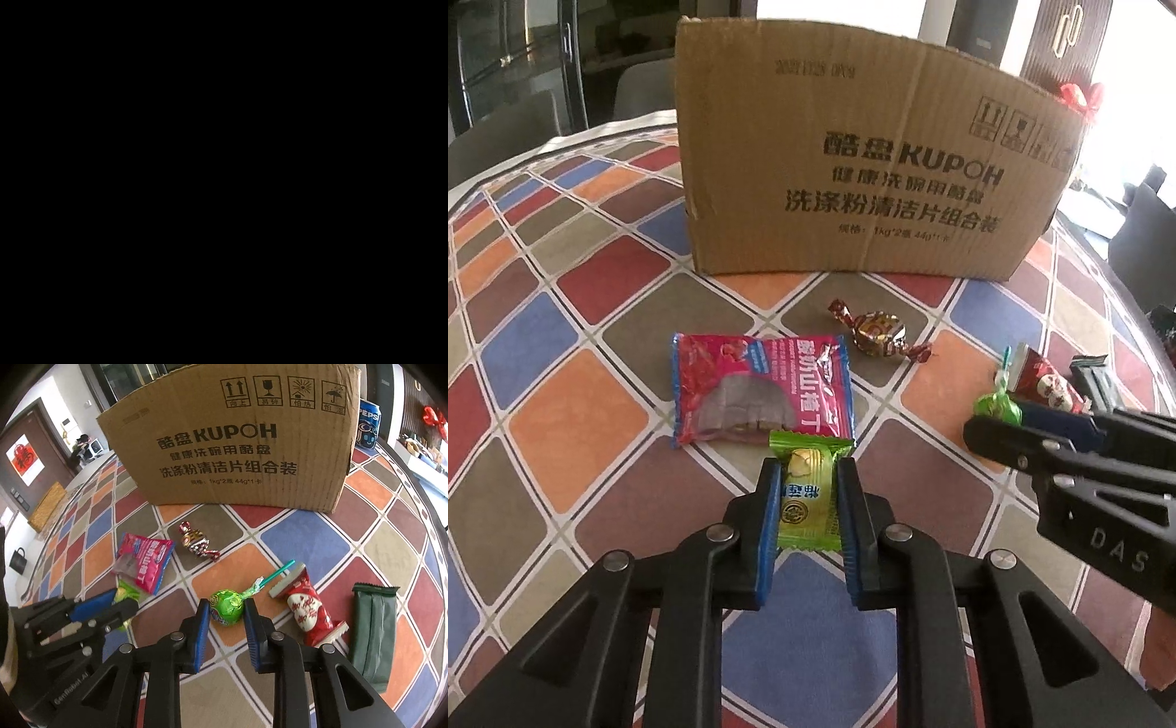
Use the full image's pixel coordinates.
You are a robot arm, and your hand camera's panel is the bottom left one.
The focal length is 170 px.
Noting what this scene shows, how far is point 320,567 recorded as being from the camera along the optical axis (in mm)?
131

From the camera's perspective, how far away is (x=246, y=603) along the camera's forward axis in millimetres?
107

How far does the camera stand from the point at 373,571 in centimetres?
11.5

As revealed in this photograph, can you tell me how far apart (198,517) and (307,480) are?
0.120 metres

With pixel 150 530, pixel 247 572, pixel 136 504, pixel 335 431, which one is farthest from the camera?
pixel 136 504

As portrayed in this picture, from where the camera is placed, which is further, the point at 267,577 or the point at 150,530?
the point at 150,530

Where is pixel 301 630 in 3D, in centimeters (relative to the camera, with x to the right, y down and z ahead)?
(5.5, 5.4, 11.0)

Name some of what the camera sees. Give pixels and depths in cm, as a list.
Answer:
- box (232, 448): 11.7 cm
- lollipop (227, 606): 10.4 cm
- pink bag (143, 559): 15.5 cm
- green pack (126, 592): 13.1 cm

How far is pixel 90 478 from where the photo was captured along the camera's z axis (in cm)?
45.3

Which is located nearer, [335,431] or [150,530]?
[335,431]

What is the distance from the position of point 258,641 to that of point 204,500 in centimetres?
15.9

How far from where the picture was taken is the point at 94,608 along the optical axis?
0.378ft

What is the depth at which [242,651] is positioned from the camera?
11.3cm

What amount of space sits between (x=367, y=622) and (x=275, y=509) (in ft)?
0.454

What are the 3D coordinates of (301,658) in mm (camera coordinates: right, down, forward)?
(31, 42, 58)

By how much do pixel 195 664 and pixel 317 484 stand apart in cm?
15.5

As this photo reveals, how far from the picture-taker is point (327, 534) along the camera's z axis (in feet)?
0.473

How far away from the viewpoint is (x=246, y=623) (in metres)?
0.103
